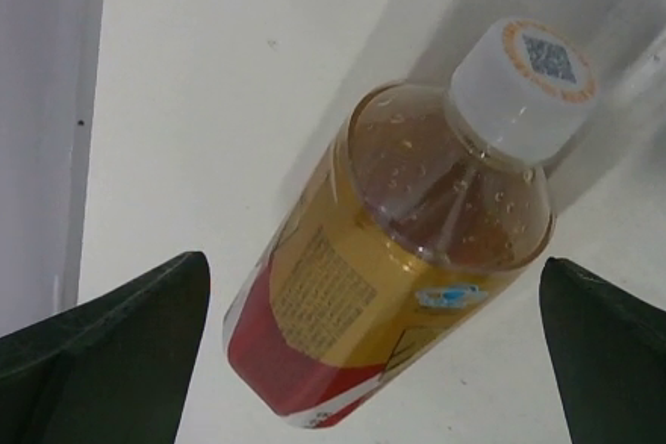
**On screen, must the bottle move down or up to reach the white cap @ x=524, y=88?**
up

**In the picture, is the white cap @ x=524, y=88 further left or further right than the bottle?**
right

